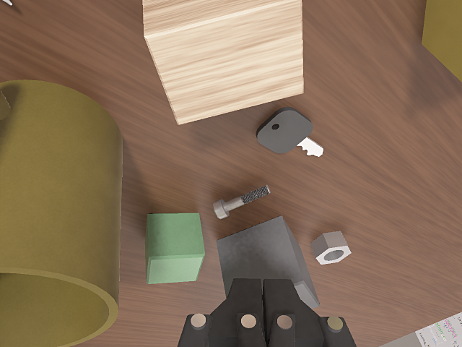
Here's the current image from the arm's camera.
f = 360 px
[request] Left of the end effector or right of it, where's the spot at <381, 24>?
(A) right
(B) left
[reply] A
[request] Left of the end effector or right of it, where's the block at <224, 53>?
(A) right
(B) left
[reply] B
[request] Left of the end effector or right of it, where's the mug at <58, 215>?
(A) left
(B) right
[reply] A
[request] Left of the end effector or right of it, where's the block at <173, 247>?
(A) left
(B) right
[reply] A
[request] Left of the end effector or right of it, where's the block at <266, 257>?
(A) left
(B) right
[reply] B
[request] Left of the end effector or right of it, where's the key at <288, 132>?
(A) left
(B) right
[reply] B
